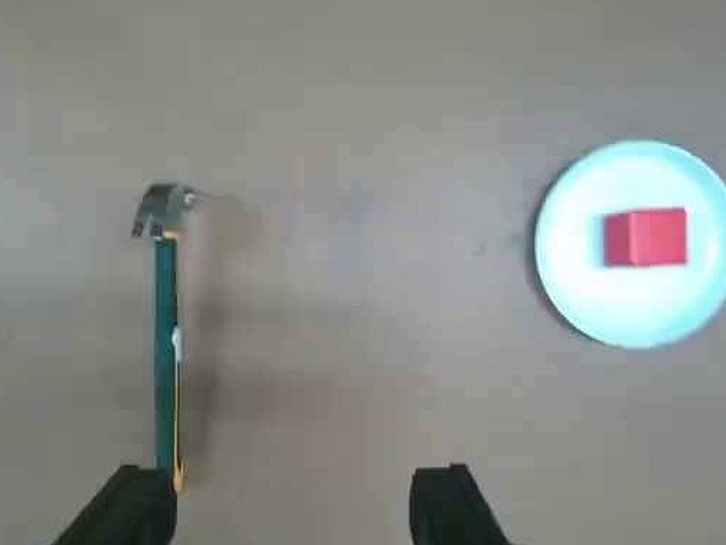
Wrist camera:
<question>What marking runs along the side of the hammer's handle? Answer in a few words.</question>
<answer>A yellow stripe</answer>
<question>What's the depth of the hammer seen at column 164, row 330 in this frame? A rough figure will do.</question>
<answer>471 mm</answer>
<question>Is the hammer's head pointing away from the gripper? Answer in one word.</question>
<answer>Yes</answer>
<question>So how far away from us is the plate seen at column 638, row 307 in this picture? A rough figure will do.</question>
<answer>534 mm</answer>
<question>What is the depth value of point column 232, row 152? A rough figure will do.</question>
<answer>522 mm</answer>
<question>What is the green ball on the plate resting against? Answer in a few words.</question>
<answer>It's a red block, not a green ball</answer>
